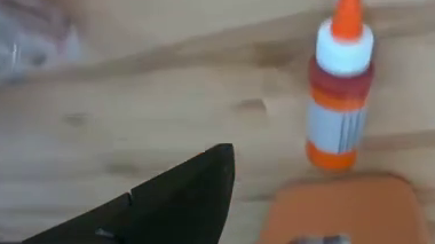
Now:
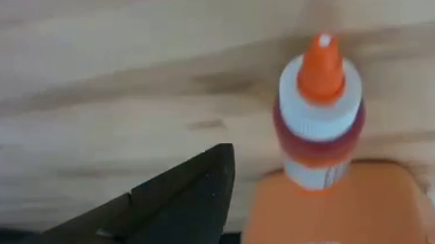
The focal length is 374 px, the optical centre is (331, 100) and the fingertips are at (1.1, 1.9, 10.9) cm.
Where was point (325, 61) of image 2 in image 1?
[352, 1]
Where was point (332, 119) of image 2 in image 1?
[353, 56]
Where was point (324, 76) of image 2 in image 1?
[350, 15]
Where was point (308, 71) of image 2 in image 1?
[339, 12]
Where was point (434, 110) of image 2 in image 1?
[433, 109]
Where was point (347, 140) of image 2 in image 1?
[363, 81]
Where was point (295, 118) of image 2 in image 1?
[326, 56]
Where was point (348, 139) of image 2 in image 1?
[364, 80]
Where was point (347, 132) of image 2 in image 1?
[363, 72]
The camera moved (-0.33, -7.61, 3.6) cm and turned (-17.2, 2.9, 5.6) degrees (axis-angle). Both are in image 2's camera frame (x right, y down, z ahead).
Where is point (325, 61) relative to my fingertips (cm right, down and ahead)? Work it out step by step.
In image 1: (352, 1)
Lens distortion: small
With the camera's turn undone = (352, 1) rotated by (17.2, -2.9, -5.6) degrees = (317, -135)
Shift in y = -135 - 61 = -196 px
Pixels from centre = -135 - 100 = -235 px
Depth = (focal length * move down - pixels from centre * move ahead) / shift = (374 * (-7.61) - (-235) * 3.6) / (-196) = (-2846.14 - (-846)) / (-196) = -2000.14 / (-196) = 10.2 cm
Right of the camera = (x - centre x) * depth / focal length = (325 - 331) * 10.2 / 374 = -0.2 cm
Down from the camera = (y - centre y) * depth / focal length = (61 - 100) * 10.2 / 374 = -1.1 cm
From the fingertips = (right, down, depth) - fingertips = (-0.2, -1.1, 10.2) - (1.1, 1.9, 10.9) = (-1.3, -3.0, -0.7) cm
Between the fingers? no
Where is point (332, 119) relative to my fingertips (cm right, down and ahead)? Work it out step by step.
In image 1: (353, 56)
Lens distortion: small
With the camera's turn undone = (353, 56) rotated by (17.2, -2.9, -5.6) degrees = (324, -67)
Shift in y = -67 - 119 = -186 px
Pixels from centre = -67 - 100 = -167 px
Depth = (focal length * move down - pixels from centre * move ahead) / shift = (374 * (-7.61) - (-167) * 3.6) / (-186) = (-2846.14 - (-601.2)) / (-186) = -2244.94 / (-186) = 12.1 cm
Right of the camera = (x - centre x) * depth / focal length = (332 - 331) * 12.1 / 374 = 0.0 cm
Down from the camera = (y - centre y) * depth / focal length = (119 - 100) * 12.1 / 374 = 0.6 cm
From the fingertips = (right, down, depth) - fingertips = (0.0, 0.6, 12.1) - (1.1, 1.9, 10.9) = (-1.1, -1.3, 1.2) cm
Between the fingers? no
